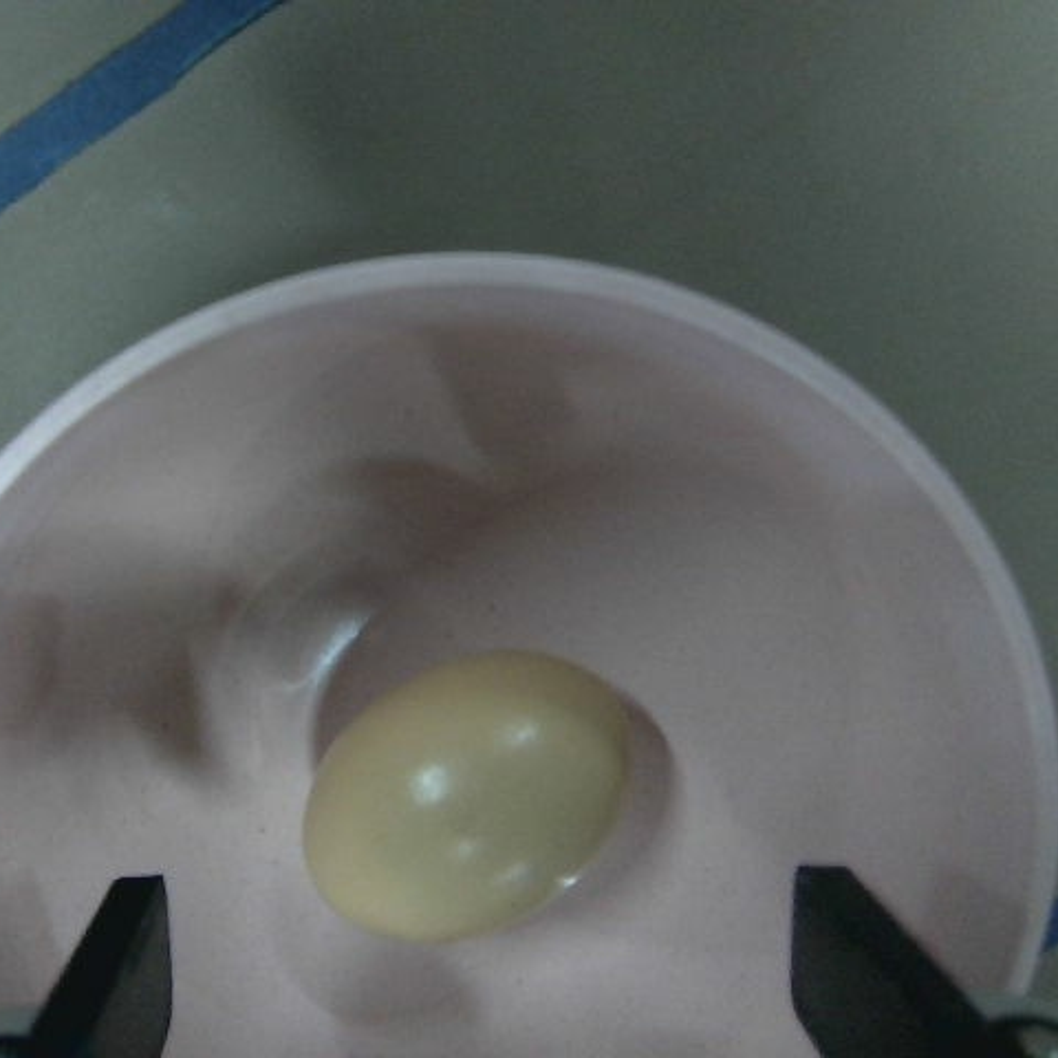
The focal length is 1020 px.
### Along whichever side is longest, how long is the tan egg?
5.8 centimetres

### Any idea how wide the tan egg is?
4.1 centimetres

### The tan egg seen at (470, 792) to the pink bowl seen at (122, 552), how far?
6.5 centimetres

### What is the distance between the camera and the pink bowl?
15.0 centimetres

